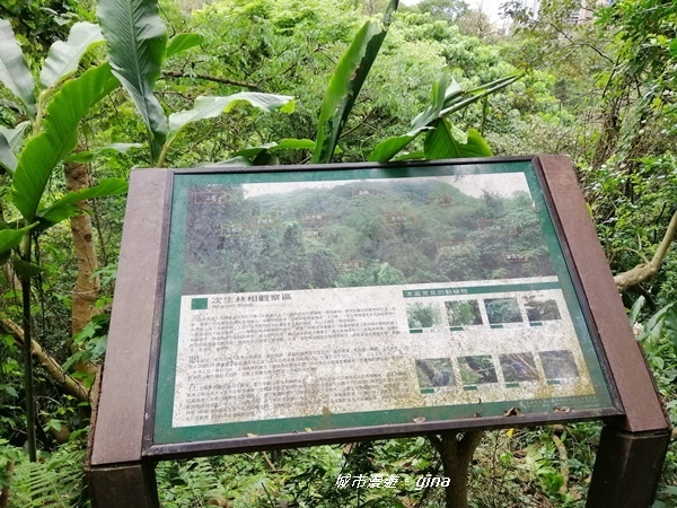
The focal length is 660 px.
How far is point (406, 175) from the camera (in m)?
1.42
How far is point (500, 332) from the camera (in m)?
1.22
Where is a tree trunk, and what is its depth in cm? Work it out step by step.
Position in the image: (82, 255)
Endpoints: (78, 147), (87, 373)
Size in pixels = sqrt((87 - 78)^2 + (373 - 147)^2) = 226 px
Physical size ≈ 89.8 cm
Distance = focal length * physical size / size in pixels = 660 * 89.8 / 226 = 262.2 cm
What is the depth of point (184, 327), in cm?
117.9
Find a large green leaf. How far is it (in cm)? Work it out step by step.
Position in the image: (56, 136)
Endpoints: (15, 204), (104, 63)
Size in pixels = sqrt((104 - 15)^2 + (204 - 63)^2) = 167 px
Physical size ≈ 35.1 cm
Distance = focal length * physical size / size in pixels = 660 * 35.1 / 167 = 138.7 cm
